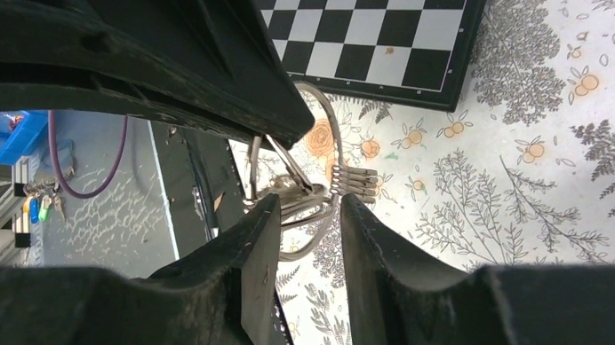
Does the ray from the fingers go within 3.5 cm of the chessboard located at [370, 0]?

no

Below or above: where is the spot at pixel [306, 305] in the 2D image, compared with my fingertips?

below

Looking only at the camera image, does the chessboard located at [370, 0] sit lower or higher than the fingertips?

higher

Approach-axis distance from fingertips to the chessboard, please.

26.8 cm

